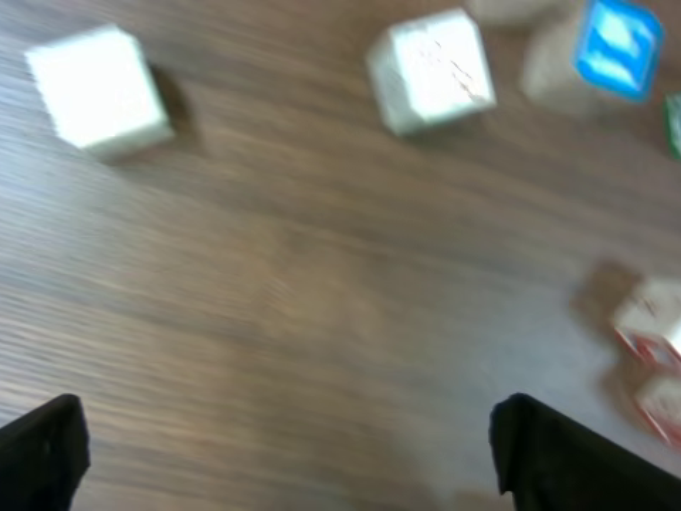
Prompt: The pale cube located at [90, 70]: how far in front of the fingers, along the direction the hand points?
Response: 8.4 centimetres.

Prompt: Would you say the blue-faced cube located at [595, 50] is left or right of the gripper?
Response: Right.

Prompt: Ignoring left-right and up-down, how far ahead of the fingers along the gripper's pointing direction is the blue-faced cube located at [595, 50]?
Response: 11.7 centimetres.

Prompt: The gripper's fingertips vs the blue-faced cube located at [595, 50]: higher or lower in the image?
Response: Lower.

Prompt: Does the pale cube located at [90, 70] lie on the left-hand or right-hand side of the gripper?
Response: Left.

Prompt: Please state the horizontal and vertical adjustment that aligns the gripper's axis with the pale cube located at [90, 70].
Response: Left 6.5 centimetres; up 6.2 centimetres.

